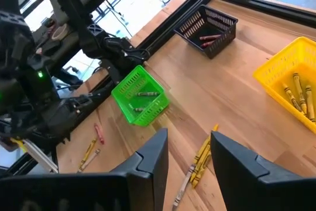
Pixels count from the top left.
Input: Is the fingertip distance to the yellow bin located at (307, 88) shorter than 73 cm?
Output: yes
